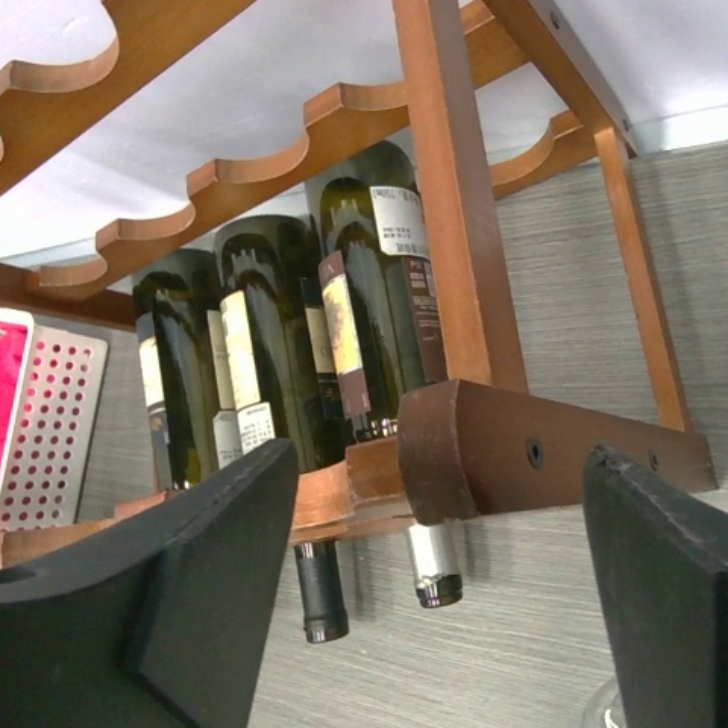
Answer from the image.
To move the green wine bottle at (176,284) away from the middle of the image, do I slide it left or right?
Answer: Left
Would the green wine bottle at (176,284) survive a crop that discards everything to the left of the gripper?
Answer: No
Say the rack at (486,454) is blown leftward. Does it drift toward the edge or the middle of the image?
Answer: The middle
